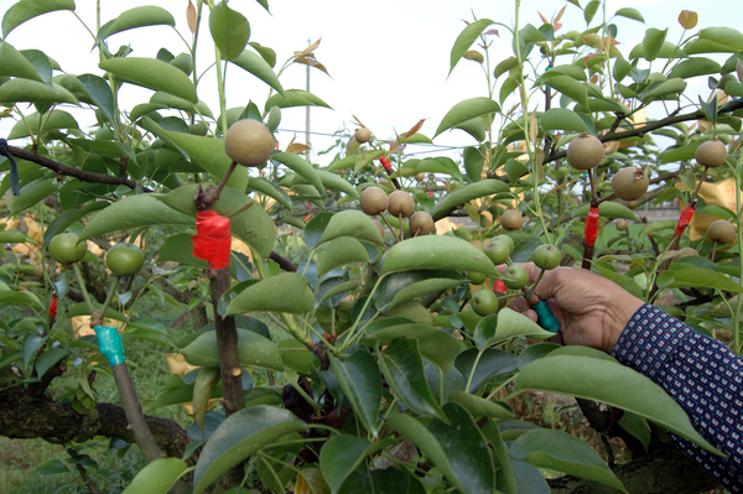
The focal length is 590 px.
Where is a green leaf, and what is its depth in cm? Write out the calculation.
Pixel: (607, 388)
Endpoints: (530, 363), (716, 450)
Size in the image = sqrt((716 - 530)^2 + (450 - 363)^2) = 205 px
Real size: about 14.0 cm
Depth = focal length * real size / size in the image = 590 * 14.0 / 205 = 40.3 cm
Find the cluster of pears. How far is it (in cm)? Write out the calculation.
Pixel: (113, 256)
Endpoints: (48, 247), (144, 263)
Size in the image = sqrt((144 - 48)^2 + (263 - 247)^2) = 97 px
Real size: about 8.5 cm
Depth = focal length * real size / size in the image = 590 * 8.5 / 97 = 51.7 cm
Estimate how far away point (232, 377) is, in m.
0.420
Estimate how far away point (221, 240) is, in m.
0.365
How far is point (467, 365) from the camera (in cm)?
51.8
